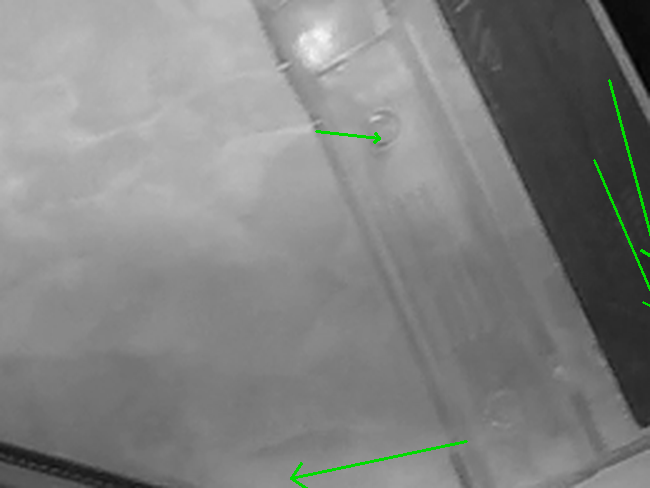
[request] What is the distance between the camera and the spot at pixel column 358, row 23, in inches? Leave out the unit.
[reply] 8.3
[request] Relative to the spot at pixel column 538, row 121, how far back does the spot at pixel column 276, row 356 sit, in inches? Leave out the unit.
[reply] 2.2
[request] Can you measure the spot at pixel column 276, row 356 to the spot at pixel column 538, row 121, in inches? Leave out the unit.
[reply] 3.2
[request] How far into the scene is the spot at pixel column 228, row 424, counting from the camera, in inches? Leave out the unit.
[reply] 8.1
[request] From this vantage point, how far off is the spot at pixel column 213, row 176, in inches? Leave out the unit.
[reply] 8.6
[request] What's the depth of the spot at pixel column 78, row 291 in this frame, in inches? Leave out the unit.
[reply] 9.0
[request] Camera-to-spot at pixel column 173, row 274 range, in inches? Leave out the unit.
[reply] 8.6
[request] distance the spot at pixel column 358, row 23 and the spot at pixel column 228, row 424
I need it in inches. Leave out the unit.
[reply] 3.4
